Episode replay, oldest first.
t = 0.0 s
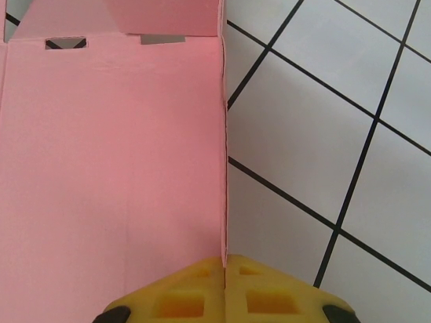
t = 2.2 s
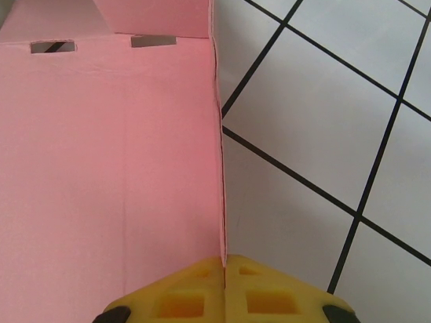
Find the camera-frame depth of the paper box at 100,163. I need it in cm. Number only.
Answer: 13.8
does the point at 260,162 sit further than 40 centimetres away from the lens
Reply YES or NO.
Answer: NO.
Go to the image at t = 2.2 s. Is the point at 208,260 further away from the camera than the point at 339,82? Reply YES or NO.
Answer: NO.
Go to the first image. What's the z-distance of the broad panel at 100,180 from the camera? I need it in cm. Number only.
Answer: 13.6
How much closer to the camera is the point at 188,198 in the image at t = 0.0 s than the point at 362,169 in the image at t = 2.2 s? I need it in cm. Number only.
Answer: 5.9
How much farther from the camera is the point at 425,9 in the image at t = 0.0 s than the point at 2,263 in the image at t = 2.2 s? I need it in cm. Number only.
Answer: 18.6
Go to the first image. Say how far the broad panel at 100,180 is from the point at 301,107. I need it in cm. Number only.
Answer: 15.0
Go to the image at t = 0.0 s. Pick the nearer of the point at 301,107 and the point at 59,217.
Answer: point at 59,217
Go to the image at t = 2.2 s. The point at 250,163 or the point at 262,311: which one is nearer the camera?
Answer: point at 262,311
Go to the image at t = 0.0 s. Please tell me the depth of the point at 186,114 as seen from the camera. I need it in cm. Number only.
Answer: 14.6
